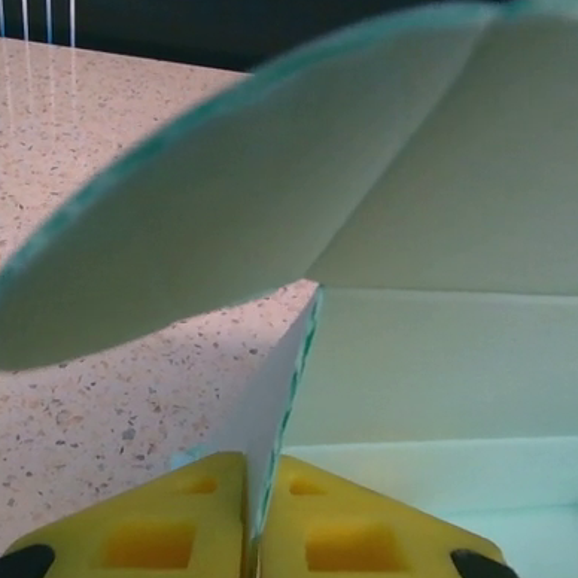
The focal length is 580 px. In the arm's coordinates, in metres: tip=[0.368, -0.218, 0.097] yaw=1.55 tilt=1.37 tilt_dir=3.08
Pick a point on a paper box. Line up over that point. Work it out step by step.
Paper box: at (489, 178)
Going straight down, the gripper lands at: (250, 487)
Error right in the image: about 0.014 m
Error up in the image: about 0.003 m
Image right, in the arm's axes = (cos(yaw), sin(yaw)) = (cos(1.55), sin(1.55)) = (0.021, 1.000)
Image up, in the arm's axes = (-sin(yaw), cos(yaw)) = (-1.000, 0.021)
Move = error right * image right + error up * image up = 0.014 * (0.021, 1.000) + 0.003 * (-1.000, 0.021) = (-0.003, 0.014) m
New position = tip + move = (0.368, -0.218) + (-0.003, 0.014) = (0.365, -0.204) m
Distance to move = sqrt((-0.003)^2 + 0.014^2) = 0.014 m
Lined up to begin with (within 0.02 m)? 0.014 < 0.02, so yes
